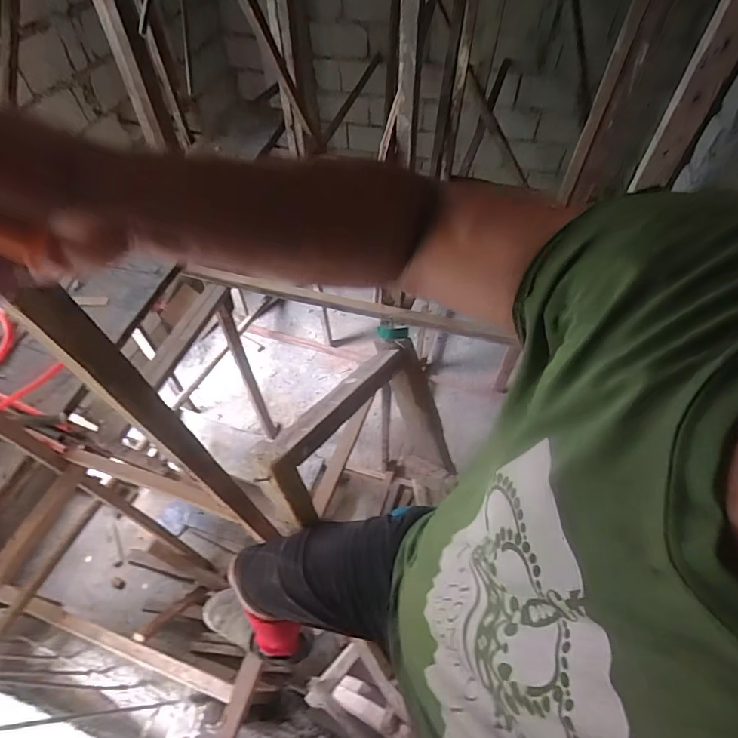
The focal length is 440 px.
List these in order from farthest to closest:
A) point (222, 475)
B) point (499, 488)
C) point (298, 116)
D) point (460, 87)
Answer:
point (298, 116)
point (460, 87)
point (222, 475)
point (499, 488)

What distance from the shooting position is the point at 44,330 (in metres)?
0.399

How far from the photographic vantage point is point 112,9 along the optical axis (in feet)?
3.564

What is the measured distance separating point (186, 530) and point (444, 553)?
8.533 feet

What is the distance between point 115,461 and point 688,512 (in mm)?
1460

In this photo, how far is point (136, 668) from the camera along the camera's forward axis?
1.819 m

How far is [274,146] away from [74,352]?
86.22 inches

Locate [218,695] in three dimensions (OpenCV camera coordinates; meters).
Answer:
(-0.576, 1.249, 1.697)

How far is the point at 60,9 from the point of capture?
198.5 centimetres

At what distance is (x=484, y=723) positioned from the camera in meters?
0.289

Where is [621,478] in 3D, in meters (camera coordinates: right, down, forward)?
(0.121, 0.052, 0.213)

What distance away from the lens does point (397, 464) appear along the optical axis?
2726 mm

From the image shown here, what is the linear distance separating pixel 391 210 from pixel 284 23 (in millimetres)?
1855

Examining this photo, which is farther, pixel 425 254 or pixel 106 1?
pixel 106 1

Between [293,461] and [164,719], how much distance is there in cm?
168.6

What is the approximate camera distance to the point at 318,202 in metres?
0.312

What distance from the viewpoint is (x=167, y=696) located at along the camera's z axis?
5.707 feet

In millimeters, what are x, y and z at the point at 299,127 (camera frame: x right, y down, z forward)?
(-330, -1155, 2119)

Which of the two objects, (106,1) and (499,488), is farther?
(106,1)

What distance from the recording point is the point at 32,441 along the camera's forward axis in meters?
1.203

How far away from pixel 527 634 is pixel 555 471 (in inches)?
3.98

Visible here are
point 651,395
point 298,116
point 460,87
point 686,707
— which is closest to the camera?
point 686,707

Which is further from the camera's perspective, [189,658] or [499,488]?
[189,658]
